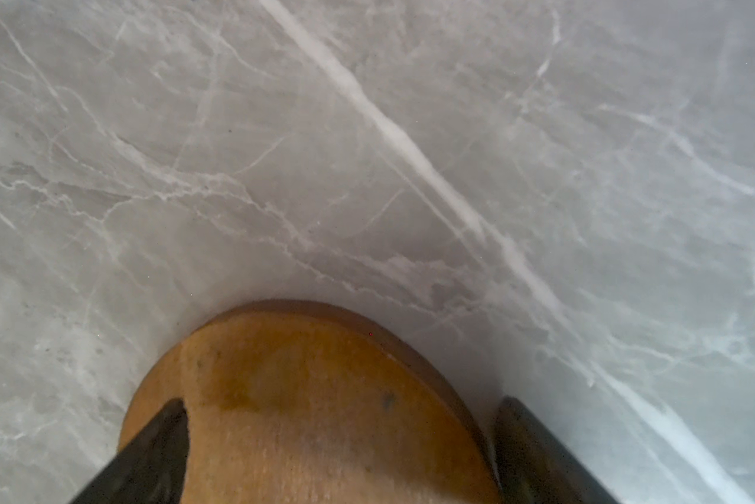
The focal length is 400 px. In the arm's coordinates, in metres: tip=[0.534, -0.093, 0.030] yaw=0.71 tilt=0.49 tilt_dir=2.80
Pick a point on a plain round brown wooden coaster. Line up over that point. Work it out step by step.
Plain round brown wooden coaster: at (311, 476)
Going straight down, the gripper lands at: (338, 427)
Gap right in the image ≈ -0.006 m
Gap up in the image ≈ -0.010 m
Image right, in the arm's axes = (cos(yaw), sin(yaw)) = (cos(0.71), sin(0.71)) = (0.758, 0.652)
Image up, in the arm's axes = (-sin(yaw), cos(yaw)) = (-0.652, 0.758)
Move = gap right · image right + gap up · image up = -0.006 · (0.758, 0.652) + (-0.010) · (-0.652, 0.758) = (0.002, -0.011) m
Goal = tip + move = (0.534, -0.093) + (0.002, -0.011) = (0.536, -0.104) m
Length of the move = √(0.002² + (-0.011)²) = 0.011 m
Lined up already (within 0.02 m)? 0.011 < 0.02, so yes
